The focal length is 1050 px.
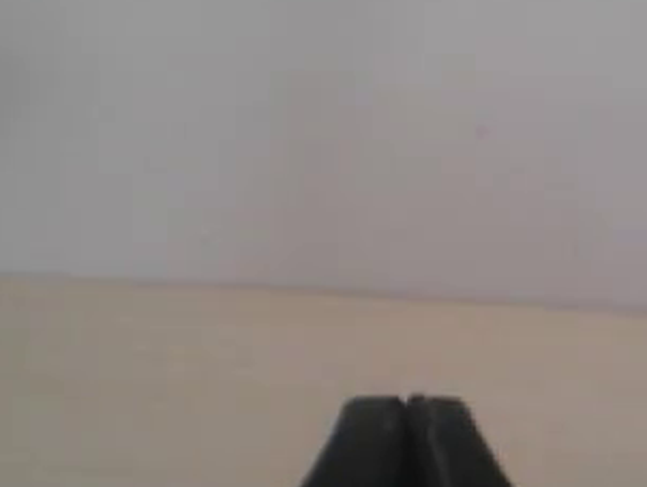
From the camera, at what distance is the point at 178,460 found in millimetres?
531

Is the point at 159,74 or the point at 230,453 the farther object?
the point at 159,74

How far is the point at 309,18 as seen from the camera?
661mm

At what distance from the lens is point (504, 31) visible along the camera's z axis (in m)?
0.666

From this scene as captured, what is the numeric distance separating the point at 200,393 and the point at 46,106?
0.718ft

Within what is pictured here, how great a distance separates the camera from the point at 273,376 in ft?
2.014

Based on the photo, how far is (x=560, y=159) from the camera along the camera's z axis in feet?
2.295

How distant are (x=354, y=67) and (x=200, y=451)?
26.8 centimetres

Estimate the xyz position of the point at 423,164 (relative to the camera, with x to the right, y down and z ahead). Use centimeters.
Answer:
(6.7, -5.3, 70.1)

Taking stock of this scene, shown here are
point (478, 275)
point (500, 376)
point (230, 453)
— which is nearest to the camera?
point (230, 453)

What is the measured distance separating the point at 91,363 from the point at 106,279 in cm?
12.0

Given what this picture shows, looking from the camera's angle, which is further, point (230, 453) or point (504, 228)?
point (504, 228)

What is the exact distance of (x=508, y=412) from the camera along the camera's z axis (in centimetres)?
59.3

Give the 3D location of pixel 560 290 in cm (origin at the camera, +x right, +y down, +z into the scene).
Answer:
(16.7, 3.4, 73.8)

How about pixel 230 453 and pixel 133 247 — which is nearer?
pixel 230 453

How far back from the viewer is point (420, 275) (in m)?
0.733

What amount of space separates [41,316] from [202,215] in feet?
0.392

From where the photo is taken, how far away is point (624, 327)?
0.708 metres

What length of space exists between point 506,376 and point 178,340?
199mm

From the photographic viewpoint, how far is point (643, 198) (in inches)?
27.95

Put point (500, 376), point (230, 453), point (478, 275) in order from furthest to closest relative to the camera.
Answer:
point (478, 275)
point (500, 376)
point (230, 453)

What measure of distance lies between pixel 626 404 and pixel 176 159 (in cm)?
32.2

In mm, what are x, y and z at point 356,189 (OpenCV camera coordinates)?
(22, -36, 707)
